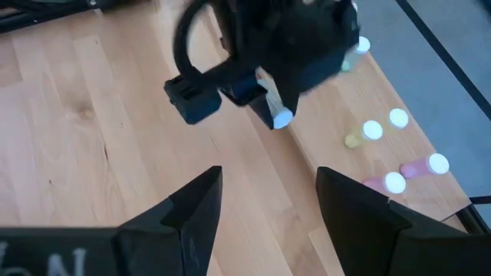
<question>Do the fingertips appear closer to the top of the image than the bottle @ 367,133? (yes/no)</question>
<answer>no</answer>
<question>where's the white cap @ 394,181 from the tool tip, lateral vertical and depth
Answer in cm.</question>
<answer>right by 17.4 centimetres, then down by 10.6 centimetres, then forward by 16.9 centimetres</answer>
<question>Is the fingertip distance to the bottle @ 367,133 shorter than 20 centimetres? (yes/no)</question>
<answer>no</answer>
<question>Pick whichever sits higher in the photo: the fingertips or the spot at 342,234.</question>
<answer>the fingertips</answer>
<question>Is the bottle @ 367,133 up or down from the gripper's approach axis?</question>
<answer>down</answer>
